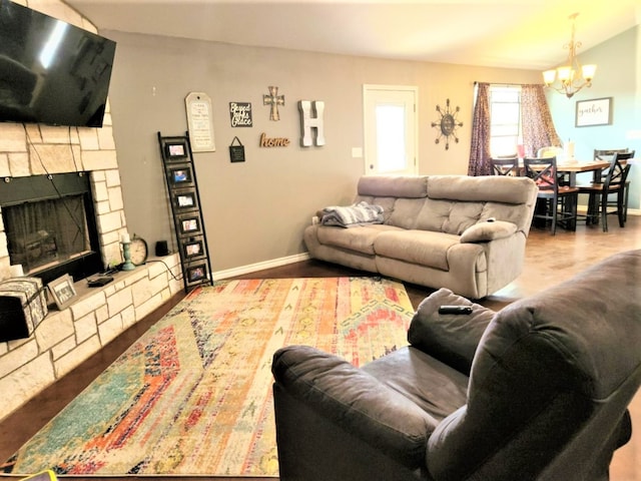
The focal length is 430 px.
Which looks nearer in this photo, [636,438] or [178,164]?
[636,438]

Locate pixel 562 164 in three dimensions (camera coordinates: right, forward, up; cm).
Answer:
(315, 559, 99)

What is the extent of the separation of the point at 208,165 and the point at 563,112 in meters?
6.07

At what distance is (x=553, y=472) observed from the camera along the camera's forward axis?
0.79 meters

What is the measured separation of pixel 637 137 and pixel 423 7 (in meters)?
4.09

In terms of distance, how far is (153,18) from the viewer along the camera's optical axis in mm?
3520

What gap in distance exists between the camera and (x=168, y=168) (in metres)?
3.89

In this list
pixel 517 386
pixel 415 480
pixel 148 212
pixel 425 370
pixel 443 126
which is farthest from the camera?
pixel 443 126

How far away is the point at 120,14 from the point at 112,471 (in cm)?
325

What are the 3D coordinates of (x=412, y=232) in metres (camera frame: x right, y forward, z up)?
(0.83, 3.89, 0.07)

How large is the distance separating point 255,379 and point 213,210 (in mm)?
2318

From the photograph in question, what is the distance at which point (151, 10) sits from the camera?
11.2 feet

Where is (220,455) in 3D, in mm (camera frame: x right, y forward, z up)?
(-411, 1765, -885)

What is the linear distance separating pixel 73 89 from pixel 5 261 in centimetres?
123

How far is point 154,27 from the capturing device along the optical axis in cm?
365

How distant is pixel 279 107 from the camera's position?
456cm

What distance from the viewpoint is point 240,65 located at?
14.0 ft

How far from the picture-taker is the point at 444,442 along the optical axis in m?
0.84

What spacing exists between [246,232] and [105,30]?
2175 millimetres

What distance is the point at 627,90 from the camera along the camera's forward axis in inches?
244

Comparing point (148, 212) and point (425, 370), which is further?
point (148, 212)

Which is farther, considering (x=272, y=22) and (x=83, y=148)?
(x=272, y=22)

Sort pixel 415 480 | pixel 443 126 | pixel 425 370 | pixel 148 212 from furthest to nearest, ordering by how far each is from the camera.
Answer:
pixel 443 126 → pixel 148 212 → pixel 425 370 → pixel 415 480
